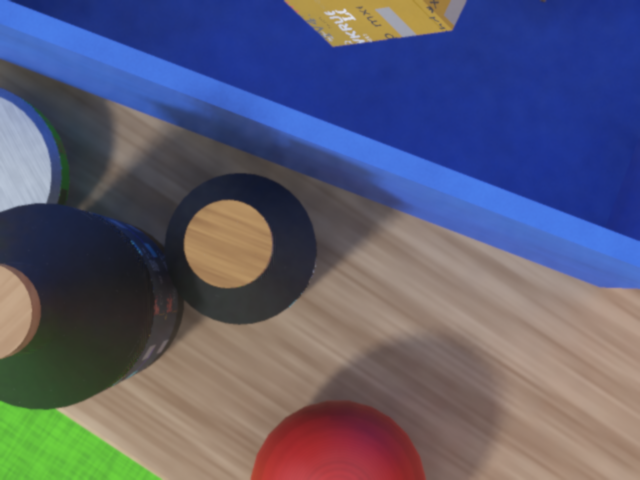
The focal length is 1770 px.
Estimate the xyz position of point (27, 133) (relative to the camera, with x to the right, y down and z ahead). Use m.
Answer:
(-0.133, -0.048, 0.801)

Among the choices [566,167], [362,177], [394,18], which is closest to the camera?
[394,18]

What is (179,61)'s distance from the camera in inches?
32.83

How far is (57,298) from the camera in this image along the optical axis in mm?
585

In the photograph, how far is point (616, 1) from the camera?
0.835m

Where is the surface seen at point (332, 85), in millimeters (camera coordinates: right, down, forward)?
(6, -73, 834)

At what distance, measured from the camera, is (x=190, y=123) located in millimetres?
776

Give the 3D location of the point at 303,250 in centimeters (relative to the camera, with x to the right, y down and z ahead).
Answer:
(-0.6, 0.4, 68.3)

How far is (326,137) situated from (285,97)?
22.1 cm

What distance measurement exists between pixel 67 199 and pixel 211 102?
23.6 centimetres

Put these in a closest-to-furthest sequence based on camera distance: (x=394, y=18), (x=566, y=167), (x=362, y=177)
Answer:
(x=394, y=18), (x=362, y=177), (x=566, y=167)

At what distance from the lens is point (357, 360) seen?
0.834 m

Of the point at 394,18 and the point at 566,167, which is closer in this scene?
the point at 394,18

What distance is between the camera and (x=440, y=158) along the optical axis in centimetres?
83.3

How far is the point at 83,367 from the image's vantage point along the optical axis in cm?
62.5

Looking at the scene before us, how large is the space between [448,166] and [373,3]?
24.5cm

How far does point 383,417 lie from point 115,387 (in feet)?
0.437

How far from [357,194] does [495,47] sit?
0.095 metres

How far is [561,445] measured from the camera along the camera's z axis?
833 millimetres

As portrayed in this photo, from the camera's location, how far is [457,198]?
0.618m

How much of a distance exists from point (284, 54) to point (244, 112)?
0.730 ft

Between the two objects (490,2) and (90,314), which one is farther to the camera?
(490,2)
